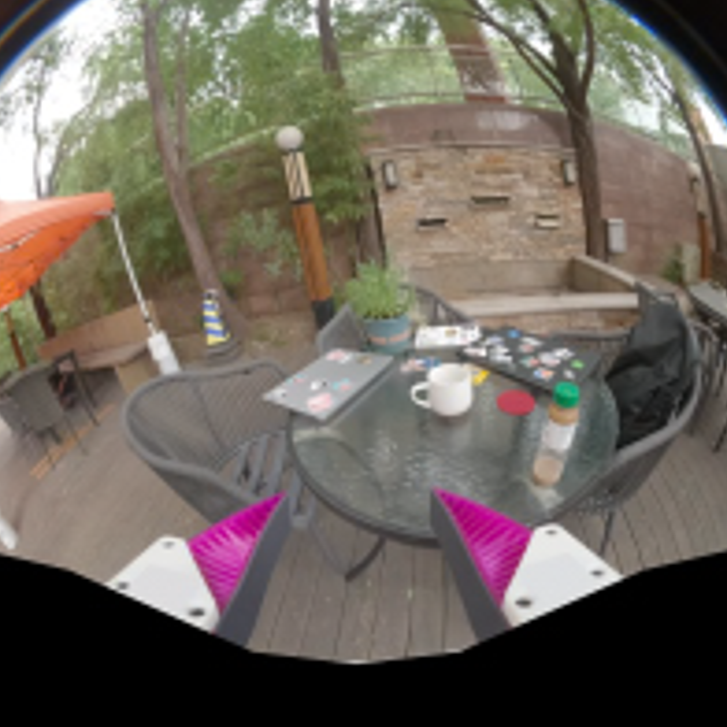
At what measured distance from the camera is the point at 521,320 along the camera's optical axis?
200.5 centimetres

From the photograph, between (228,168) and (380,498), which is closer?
(380,498)

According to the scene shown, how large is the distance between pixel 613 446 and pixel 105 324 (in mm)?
4535

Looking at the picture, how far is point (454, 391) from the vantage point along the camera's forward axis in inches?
24.30

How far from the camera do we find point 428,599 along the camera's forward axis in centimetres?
88.8

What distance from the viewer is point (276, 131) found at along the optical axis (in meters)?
2.602

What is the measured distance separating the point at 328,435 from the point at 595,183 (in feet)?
13.709

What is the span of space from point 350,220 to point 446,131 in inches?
63.95

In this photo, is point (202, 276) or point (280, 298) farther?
point (280, 298)

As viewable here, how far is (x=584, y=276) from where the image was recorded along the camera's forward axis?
9.949 feet

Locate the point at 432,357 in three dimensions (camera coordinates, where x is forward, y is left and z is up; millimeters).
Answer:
(910, -195, 16)

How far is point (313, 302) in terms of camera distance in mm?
2972

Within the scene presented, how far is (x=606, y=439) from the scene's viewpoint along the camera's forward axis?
0.485 meters

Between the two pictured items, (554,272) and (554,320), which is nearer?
(554,320)

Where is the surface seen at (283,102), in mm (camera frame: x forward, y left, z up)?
(2358, 774, 2630)

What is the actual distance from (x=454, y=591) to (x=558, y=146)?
449.0 centimetres

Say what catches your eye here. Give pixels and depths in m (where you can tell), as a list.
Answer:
- orange parasol [16, 261]
- round glass-topped patio bench [406, 450]
- green label [565, 395]: 0.379 m
- white ceramic mug [450, 391]: 0.618 m
- grey laptop [324, 383]: 0.834 m

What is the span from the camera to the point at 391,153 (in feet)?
9.896
